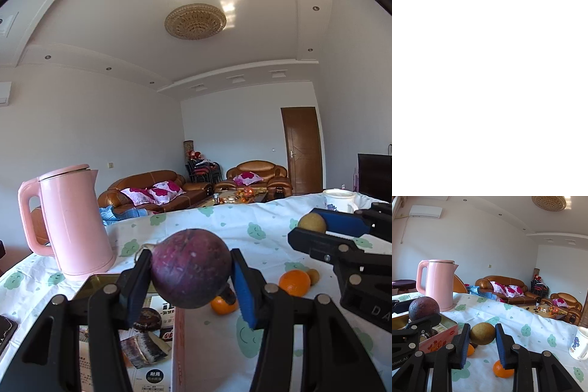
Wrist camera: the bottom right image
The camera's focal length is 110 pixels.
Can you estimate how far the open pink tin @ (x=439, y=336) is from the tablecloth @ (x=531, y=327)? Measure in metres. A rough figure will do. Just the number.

0.3

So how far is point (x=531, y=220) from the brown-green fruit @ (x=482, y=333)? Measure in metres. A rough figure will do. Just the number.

3.7

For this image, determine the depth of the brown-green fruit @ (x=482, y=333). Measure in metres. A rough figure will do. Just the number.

0.1

